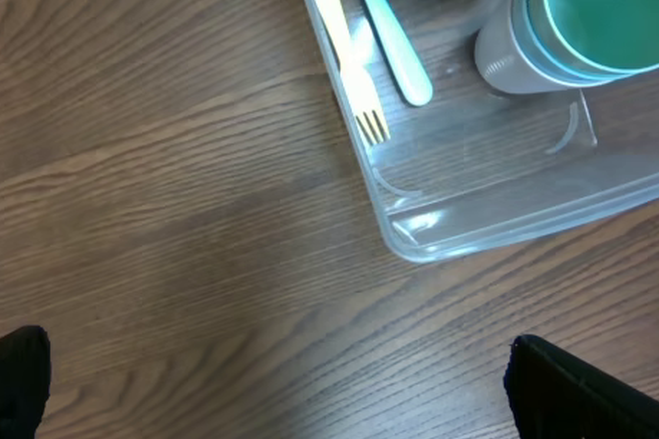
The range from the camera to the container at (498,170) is 32.2 cm.
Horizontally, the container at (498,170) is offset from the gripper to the right.
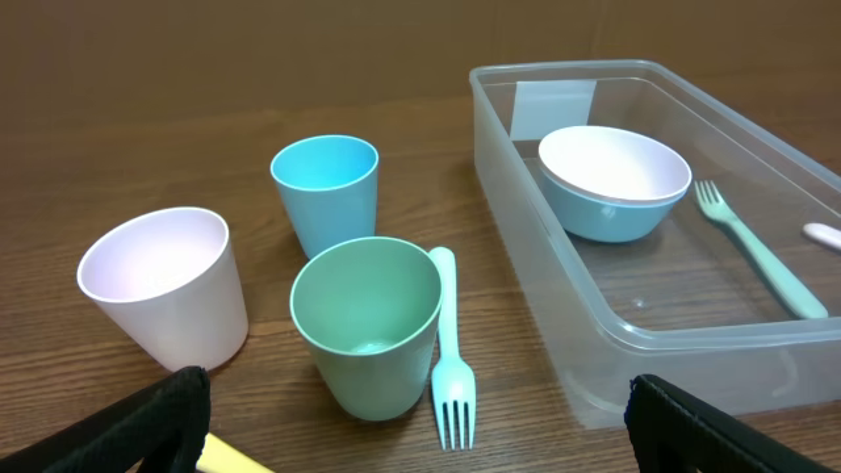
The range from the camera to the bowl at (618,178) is 37.9 cm.
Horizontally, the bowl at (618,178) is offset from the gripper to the right.
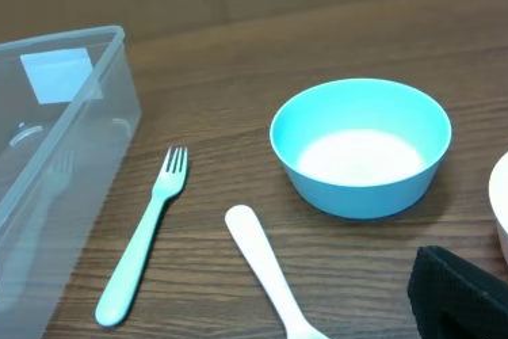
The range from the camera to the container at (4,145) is 48.7 cm.
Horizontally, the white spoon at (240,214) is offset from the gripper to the right.
